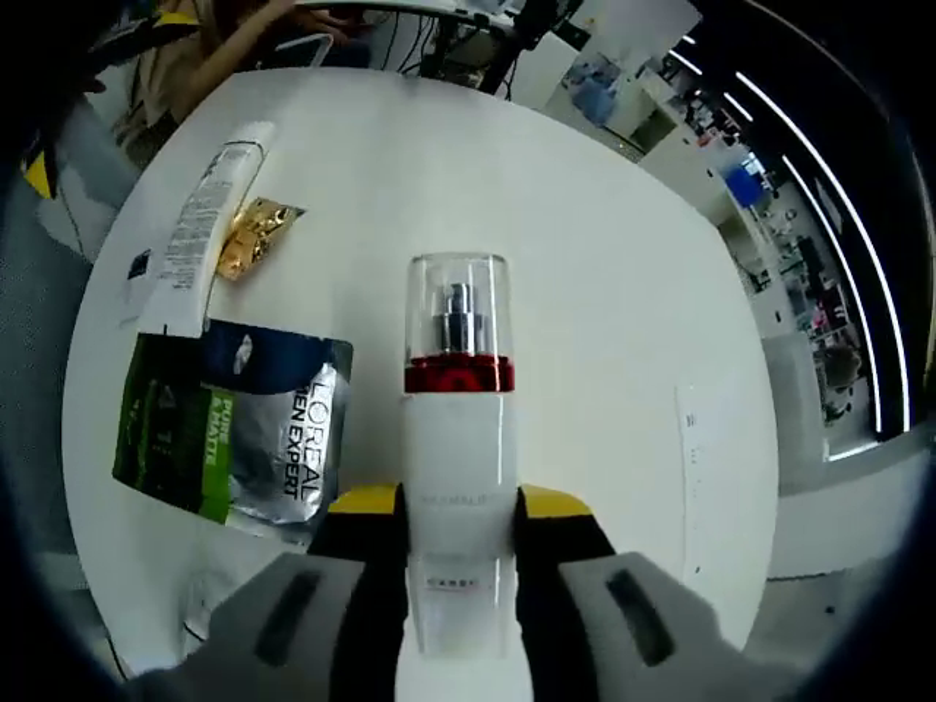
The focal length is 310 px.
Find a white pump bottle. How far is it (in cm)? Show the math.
Pixel: (457, 439)
Endpoints: (404, 455), (515, 455)
Span in pixels = 515 − 404 = 111 px
True span ≈ 3.6 cm
Depth = focal length × true span / span in pixels = 310 × 3.6 / 111 = 10.1 cm
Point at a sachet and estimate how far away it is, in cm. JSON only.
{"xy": [234, 424], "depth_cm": 12.8}
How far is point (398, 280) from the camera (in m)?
0.20
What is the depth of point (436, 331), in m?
0.10
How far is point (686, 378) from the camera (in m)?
0.29
